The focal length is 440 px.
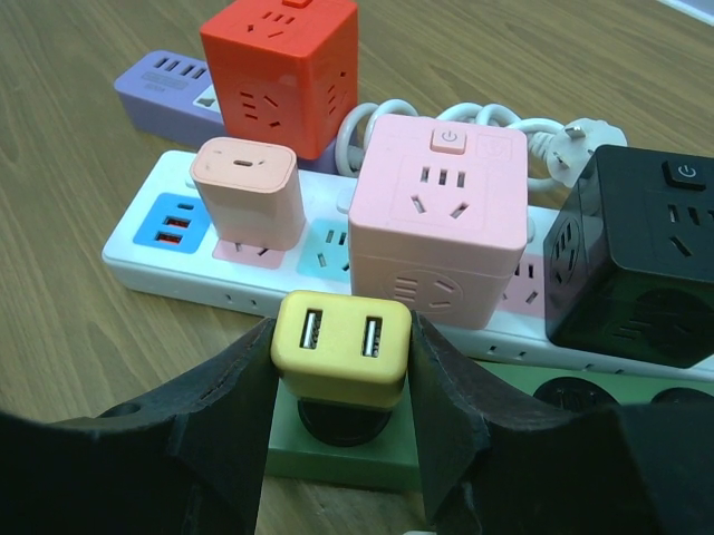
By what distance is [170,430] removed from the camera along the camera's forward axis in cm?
6.3

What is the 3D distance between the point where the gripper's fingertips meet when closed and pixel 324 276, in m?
0.06

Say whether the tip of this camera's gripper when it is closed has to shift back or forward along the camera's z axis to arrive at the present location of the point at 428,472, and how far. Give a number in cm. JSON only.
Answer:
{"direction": "back", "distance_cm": 4.5}

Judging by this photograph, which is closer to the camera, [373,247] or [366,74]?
[373,247]

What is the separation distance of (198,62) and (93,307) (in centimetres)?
17.4

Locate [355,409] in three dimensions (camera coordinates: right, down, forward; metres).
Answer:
(-0.001, 0.051, 0.160)

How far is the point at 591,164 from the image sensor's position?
0.17m

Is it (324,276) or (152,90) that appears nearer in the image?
(324,276)

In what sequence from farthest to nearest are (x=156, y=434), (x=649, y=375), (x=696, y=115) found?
(x=696, y=115) → (x=649, y=375) → (x=156, y=434)

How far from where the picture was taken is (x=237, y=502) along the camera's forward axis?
3.70 inches

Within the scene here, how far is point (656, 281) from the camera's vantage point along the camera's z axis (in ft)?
0.45

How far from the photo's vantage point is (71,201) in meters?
0.27

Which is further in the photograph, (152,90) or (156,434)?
(152,90)

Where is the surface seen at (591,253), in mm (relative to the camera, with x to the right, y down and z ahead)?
(82, -6, 155)

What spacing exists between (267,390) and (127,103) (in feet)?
0.81

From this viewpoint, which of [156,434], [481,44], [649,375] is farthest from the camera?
[481,44]

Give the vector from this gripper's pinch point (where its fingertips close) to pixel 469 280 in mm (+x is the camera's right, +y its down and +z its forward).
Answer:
(44, -16, 6)

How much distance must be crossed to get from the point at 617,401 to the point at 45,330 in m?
0.27

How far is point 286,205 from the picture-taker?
187 mm

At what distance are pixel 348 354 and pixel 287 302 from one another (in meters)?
0.03

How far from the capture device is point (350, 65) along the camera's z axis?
0.776 feet

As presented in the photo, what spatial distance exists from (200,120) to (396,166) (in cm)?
16.4

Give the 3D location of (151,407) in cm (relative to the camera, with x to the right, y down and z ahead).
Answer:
(-3.7, 2.4, 7.7)

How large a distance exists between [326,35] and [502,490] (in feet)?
0.67

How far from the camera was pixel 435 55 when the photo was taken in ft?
1.13

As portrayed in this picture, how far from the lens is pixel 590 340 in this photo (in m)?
0.17

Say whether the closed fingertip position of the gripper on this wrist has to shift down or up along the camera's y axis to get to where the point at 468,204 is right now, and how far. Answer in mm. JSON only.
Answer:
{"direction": "up", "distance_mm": 42}
